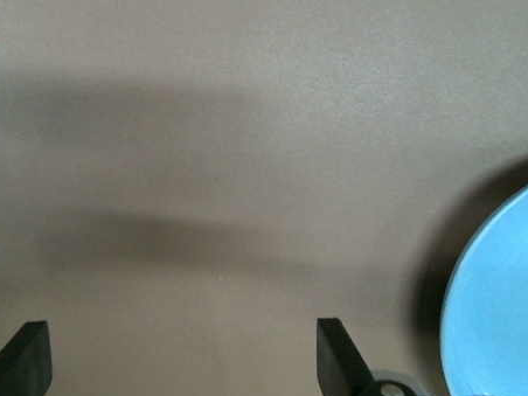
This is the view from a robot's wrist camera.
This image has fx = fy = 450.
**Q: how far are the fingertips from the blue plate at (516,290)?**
8.2 in

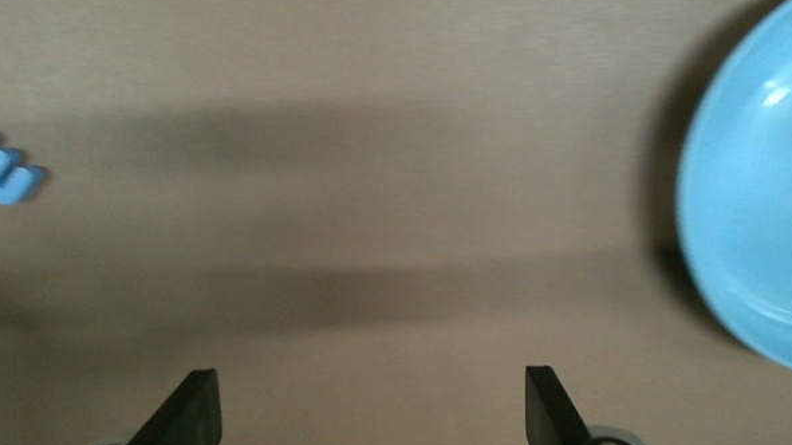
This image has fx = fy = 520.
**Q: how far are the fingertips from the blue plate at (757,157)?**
8.3 in

